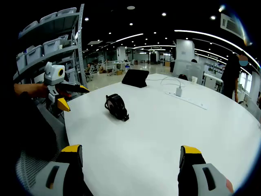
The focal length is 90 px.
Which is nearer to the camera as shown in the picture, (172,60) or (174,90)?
(174,90)

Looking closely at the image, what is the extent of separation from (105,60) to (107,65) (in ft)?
2.734

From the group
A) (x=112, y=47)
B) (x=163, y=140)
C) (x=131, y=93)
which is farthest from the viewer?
(x=112, y=47)

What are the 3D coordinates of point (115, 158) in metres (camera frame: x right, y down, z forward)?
(-0.040, 0.143, 0.192)

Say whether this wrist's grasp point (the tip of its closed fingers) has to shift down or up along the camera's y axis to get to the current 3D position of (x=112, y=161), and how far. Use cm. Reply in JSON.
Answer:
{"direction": "down", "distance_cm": 8.6}

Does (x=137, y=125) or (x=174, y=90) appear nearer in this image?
(x=137, y=125)

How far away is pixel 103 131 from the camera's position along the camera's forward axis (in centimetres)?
28.0

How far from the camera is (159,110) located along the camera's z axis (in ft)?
1.230

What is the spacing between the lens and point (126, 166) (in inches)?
6.73

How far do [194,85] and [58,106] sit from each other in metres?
1.029

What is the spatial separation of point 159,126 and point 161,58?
5941mm

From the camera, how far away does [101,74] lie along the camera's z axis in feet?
15.403

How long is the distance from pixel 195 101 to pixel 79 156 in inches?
22.76

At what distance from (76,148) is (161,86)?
663 mm

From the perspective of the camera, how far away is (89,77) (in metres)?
4.000

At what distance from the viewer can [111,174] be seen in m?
0.152

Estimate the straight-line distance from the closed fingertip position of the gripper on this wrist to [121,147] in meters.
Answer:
0.121

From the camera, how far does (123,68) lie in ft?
15.018

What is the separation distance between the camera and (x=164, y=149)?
0.677 feet

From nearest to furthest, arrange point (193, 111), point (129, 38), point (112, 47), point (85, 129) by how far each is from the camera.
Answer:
1. point (85, 129)
2. point (193, 111)
3. point (129, 38)
4. point (112, 47)

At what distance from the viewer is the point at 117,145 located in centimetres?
23.0

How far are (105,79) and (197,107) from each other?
383.6 cm

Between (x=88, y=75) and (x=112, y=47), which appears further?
(x=112, y=47)

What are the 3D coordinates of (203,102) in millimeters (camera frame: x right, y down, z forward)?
(468, -11, 414)

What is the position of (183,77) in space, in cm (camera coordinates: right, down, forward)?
(68.8, -34.5, 94.9)

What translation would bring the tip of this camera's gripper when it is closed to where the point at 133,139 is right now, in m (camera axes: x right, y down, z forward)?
(0.002, 0.045, 0.124)

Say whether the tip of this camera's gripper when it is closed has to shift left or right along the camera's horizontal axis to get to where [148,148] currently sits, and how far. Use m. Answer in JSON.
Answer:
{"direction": "right", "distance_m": 0.044}
